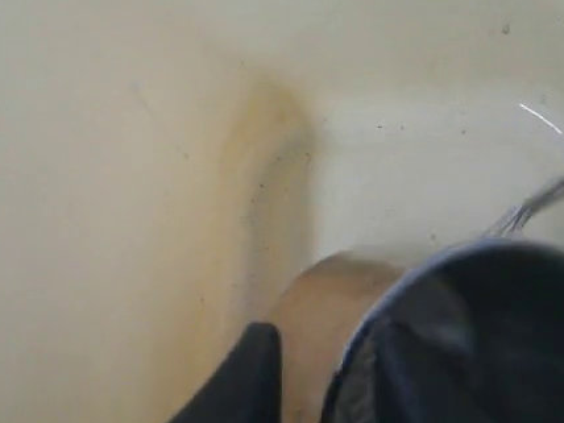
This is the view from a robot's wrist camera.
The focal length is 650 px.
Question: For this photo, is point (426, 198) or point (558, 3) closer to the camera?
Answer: Point (558, 3).

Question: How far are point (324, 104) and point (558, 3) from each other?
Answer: 10.1 cm.

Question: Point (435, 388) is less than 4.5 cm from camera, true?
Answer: No.

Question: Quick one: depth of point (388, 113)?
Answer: 27.3 cm.

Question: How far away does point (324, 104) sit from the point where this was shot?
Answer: 27.6 cm.

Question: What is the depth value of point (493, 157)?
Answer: 25.7 cm.

